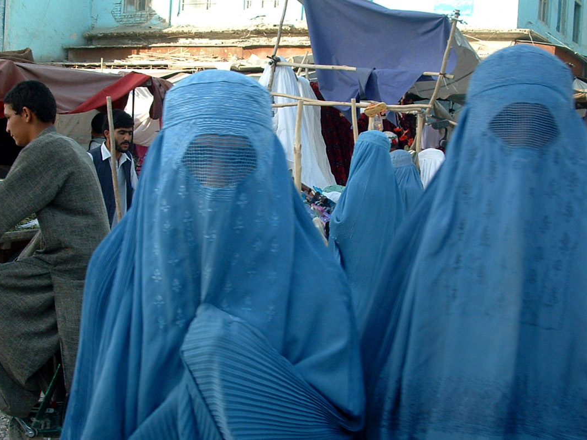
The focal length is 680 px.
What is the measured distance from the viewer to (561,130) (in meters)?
1.88

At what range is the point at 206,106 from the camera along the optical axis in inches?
72.1

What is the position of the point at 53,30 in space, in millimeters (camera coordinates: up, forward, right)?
(4318, 15524, -5470)

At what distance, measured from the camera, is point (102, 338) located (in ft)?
6.24

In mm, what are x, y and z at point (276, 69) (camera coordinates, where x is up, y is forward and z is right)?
(1400, 6299, -154)

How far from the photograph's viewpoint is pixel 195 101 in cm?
186

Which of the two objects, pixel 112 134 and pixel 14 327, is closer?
pixel 14 327

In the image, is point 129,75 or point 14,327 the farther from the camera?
point 129,75

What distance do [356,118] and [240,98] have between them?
374cm

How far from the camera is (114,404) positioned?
172 cm

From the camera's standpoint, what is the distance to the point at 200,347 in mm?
1585

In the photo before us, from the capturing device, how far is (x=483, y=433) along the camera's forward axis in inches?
67.8

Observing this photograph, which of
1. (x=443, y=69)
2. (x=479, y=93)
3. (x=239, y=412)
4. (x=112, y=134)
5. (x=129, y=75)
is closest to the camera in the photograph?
(x=239, y=412)

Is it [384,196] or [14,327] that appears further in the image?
[384,196]

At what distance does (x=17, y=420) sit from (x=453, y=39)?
4.52 metres

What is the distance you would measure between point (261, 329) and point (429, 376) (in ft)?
1.64

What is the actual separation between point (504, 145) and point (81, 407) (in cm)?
141

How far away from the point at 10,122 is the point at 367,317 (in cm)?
169

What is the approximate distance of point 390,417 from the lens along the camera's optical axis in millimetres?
1888

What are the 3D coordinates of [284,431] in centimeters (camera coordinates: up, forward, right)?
(-51, 163, -2)

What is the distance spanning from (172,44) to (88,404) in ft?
44.8

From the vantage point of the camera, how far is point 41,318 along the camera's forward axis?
2.71 meters

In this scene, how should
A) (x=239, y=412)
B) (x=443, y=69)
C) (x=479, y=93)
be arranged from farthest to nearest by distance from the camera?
(x=443, y=69) > (x=479, y=93) > (x=239, y=412)
